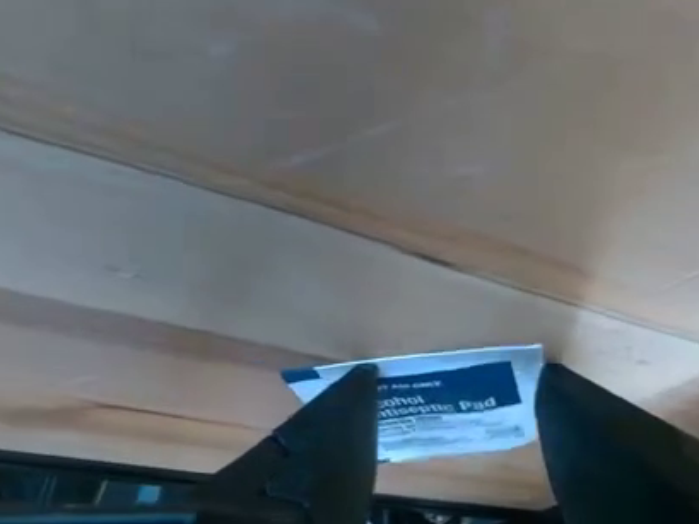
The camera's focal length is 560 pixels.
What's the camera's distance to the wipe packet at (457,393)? 12.3 cm
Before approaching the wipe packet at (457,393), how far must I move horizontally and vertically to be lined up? 0.1 cm left, 0.9 cm down
